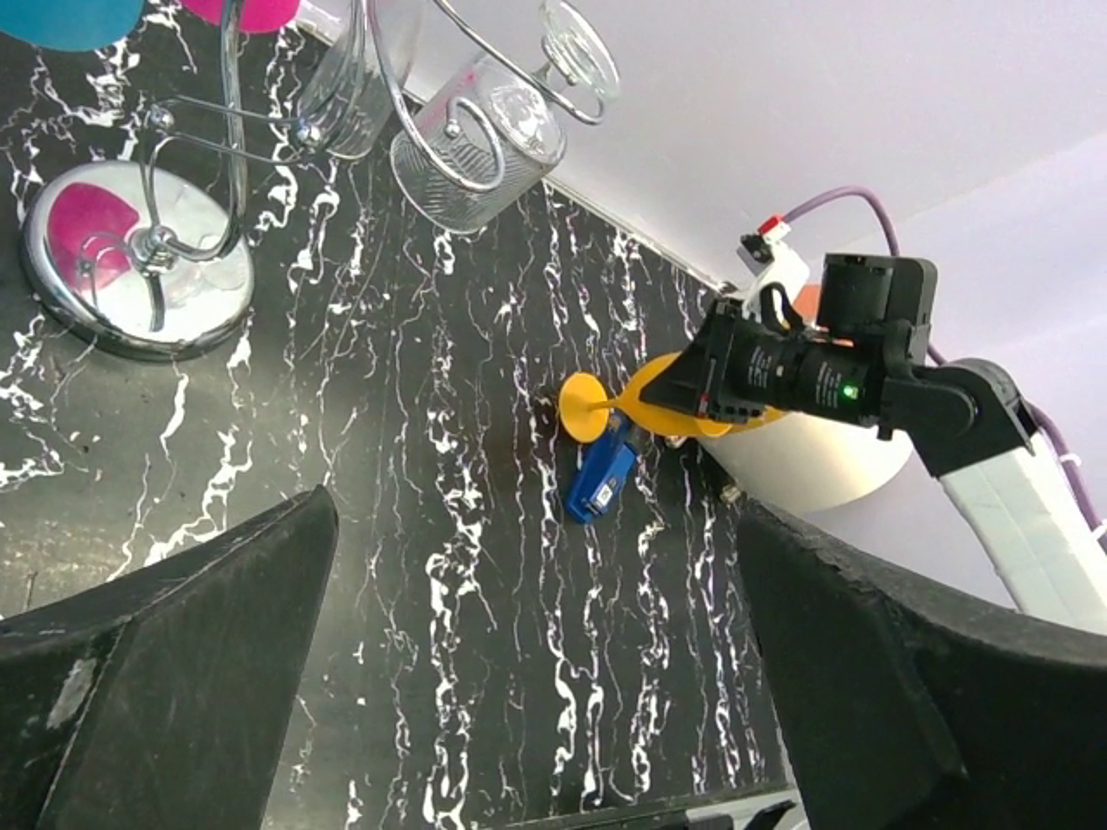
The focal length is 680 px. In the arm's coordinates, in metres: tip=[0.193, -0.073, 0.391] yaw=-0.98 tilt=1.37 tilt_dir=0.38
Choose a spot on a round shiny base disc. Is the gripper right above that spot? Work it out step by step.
Round shiny base disc: pixel (82, 223)
Where the gripper would land: (94, 631)
Error right in the image ≈ -0.071 m
Error up in the image ≈ 0.248 m
Image right, in the arm's axes = (cos(yaw), sin(yaw)) = (cos(-0.98), sin(-0.98)) = (0.557, -0.830)
Image up, in the arm's axes = (-sin(yaw), cos(yaw)) = (0.830, 0.557)
Move = error right × image right + error up × image up = -0.071 × (0.557, -0.830) + 0.248 × (0.830, 0.557) = (0.166, 0.197) m
Goal = tip + move = (0.193, -0.073) + (0.166, 0.197) = (0.359, 0.124) m
Length of the move = √(0.166² + 0.197²) = 0.258 m
Lined up (within 0.02 m)? 0.258 ≥ 0.02, so no
